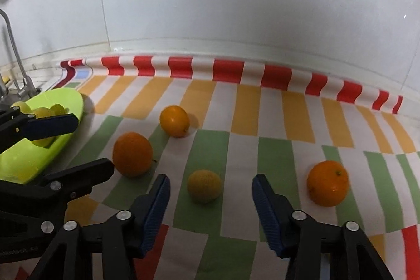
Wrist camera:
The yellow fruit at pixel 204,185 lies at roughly 6 in from the camera.
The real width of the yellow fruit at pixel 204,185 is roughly 1 in.
